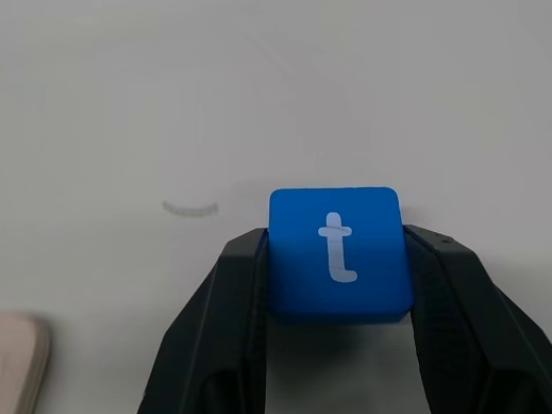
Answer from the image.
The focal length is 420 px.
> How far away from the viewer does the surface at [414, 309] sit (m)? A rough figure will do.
0.09 m.
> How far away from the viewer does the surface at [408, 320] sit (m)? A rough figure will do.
0.10 m.
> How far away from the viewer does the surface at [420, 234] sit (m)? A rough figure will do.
0.09 m.
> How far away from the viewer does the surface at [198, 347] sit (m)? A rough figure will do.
0.06 m.
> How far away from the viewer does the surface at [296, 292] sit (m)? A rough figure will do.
0.09 m.
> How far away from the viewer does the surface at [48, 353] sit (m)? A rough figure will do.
0.10 m.
